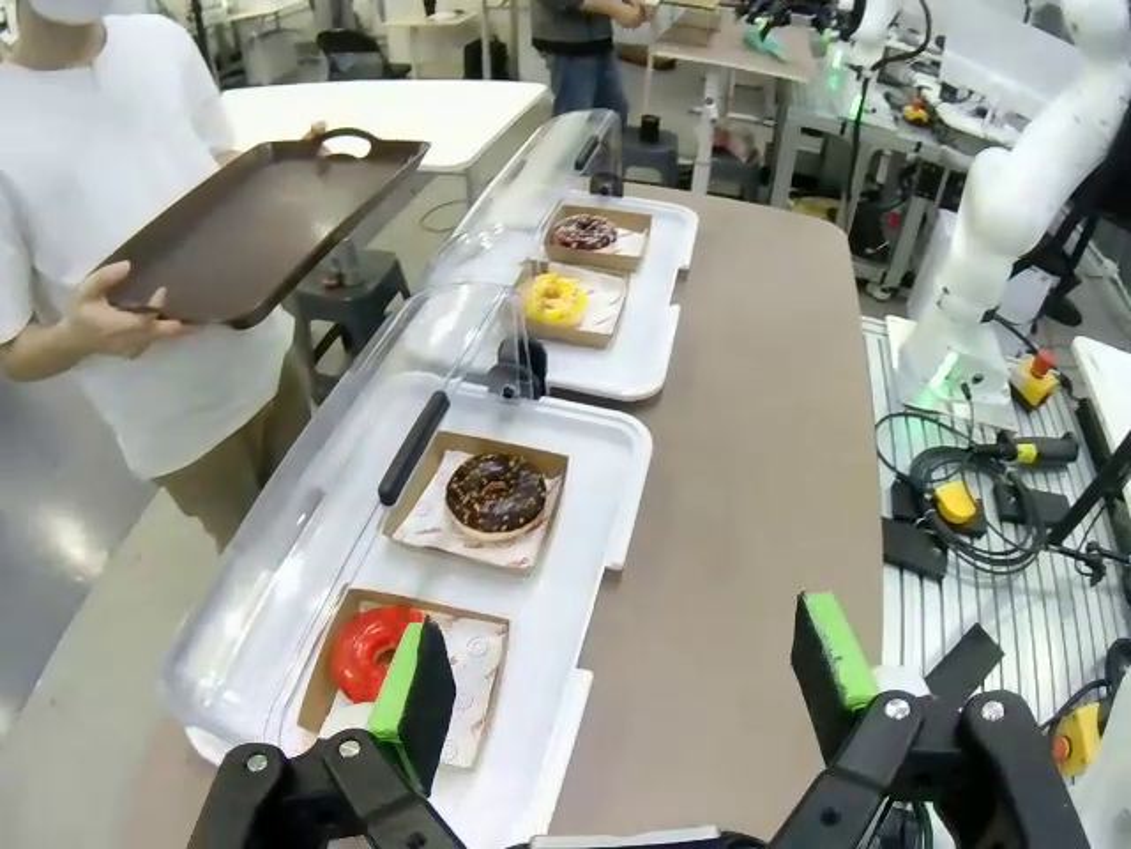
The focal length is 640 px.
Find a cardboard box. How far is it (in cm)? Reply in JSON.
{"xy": [638, 221], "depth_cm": 94.1}
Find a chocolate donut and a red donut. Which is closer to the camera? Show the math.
Chocolate donut: at (497, 490), depth ≈ 58.5 cm
Red donut: at (366, 644), depth ≈ 46.5 cm
Depths: 46.5 < 58.5
Answer: red donut
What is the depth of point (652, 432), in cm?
67.8
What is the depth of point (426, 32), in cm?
346.2
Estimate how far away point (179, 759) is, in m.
0.415
